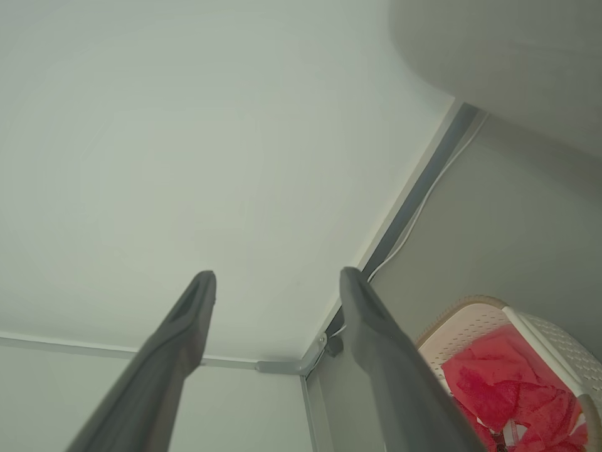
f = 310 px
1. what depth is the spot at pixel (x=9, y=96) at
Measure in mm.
523
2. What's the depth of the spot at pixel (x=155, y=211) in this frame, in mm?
706
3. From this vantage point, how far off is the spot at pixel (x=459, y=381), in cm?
45
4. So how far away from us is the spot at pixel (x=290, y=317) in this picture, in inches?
40
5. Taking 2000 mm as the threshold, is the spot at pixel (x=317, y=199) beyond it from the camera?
no
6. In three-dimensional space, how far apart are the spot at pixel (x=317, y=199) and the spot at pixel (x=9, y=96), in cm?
66
